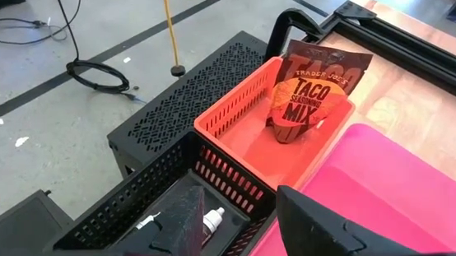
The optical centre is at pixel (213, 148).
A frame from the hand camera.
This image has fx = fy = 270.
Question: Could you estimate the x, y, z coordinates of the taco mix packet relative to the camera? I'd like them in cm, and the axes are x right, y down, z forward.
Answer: (10.1, -7.2, 24.6)

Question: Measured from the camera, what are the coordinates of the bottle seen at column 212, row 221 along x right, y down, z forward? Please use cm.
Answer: (-0.1, 6.7, 24.6)

